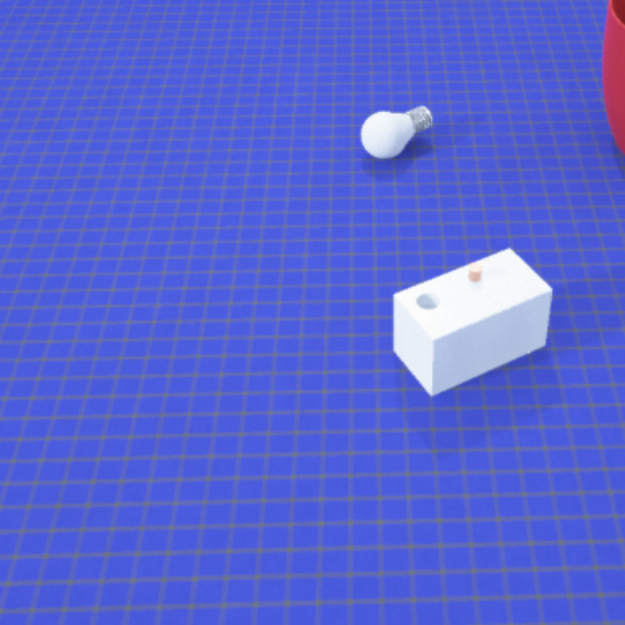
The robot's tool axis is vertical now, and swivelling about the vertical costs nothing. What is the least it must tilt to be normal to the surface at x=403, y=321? Roughly 89 degrees.
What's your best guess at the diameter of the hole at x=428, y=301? Roughly 1.1 cm.
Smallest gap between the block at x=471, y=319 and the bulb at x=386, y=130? Roughly 12.6 cm.
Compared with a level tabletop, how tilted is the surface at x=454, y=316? Roughly 0 degrees.
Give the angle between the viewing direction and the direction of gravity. Roughly 47 degrees.
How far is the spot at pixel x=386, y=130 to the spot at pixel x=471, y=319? Roughly 17.0 cm.
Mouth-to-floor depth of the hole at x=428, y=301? Roughly 0.7 cm.
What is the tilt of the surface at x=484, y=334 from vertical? Roughly 0 degrees.
